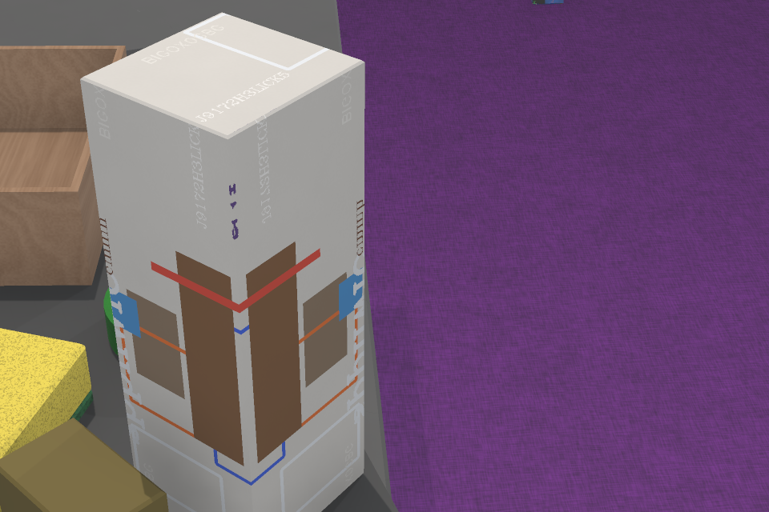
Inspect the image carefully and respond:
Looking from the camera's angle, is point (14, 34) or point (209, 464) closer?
point (209, 464)

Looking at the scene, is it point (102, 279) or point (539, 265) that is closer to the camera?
point (102, 279)

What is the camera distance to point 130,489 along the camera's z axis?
45.6cm

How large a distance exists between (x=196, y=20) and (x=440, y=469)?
41.56 inches

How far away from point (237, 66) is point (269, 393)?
4.68 inches

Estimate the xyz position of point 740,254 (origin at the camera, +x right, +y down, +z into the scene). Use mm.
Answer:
(653, -4, 2318)

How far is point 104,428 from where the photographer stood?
56.6cm

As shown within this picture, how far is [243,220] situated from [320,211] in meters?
0.042

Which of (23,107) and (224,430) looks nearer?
(224,430)

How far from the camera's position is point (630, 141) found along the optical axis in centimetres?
266.3

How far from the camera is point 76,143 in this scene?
2.535 feet

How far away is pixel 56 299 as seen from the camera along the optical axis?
2.119 ft

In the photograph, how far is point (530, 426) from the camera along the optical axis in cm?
192.7

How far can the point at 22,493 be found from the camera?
17.95 inches

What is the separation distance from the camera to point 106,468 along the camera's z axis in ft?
1.524

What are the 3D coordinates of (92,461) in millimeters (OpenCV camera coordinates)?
(-108, 76, 468)

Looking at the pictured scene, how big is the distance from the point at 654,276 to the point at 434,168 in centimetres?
53.2

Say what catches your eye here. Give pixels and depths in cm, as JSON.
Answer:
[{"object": "box", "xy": [235, 262], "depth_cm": 41.5}]
